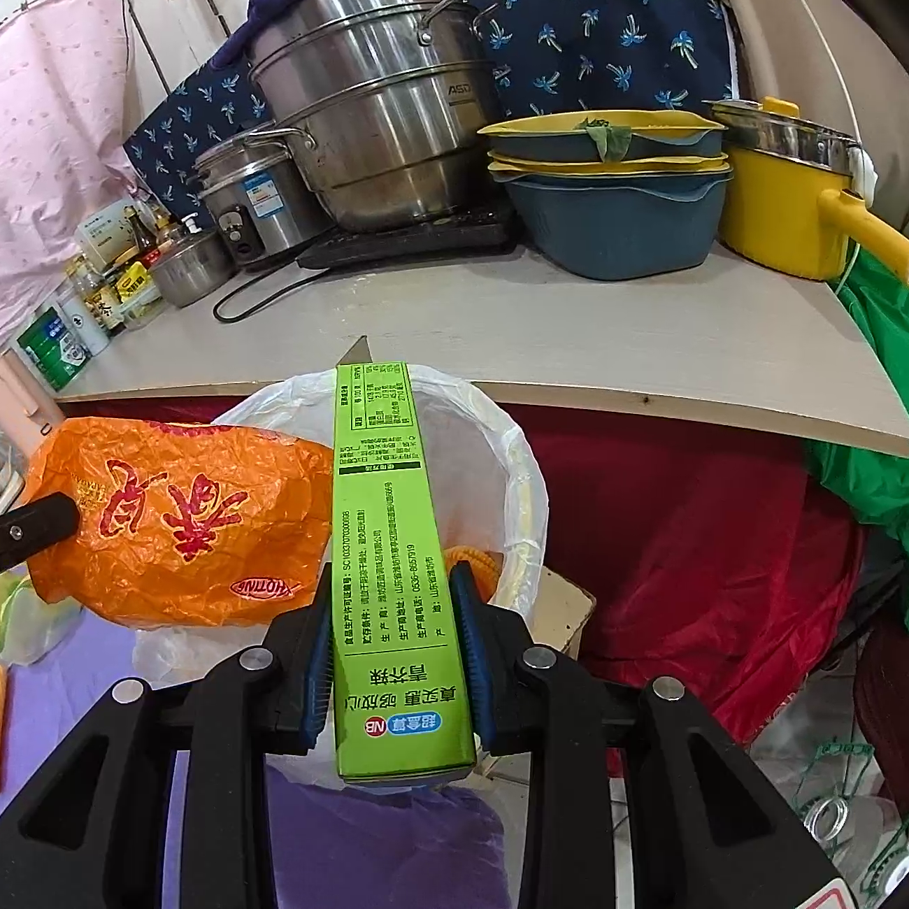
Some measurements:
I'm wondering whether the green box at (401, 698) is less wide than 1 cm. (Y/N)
N
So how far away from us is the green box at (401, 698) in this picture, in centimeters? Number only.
8.1
